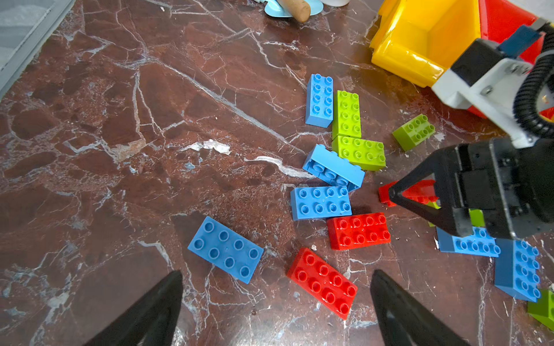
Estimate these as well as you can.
If I'm looking into the lens and want the lime green lego at (416,130) moved next to the red lego at (322,281), do I move it to my left or right?
right
If the camera swivels sideways, in which direction, right or left, is the lime green lego at (416,130) lost before it is ever centred?
left
Towing the blue brick at (224,248) and the lime green lego at (416,130) away from the lens together, is the lime green lego at (416,130) the trailing one?
no
Suppose the photo is turned upside down. Does the blue lego at (324,202) end up nearer the top than the red lego at (322,281)?
no
If the picture loses rows of pixels from its bottom, does the blue lego at (324,202) outlast the red lego at (322,281)?
yes
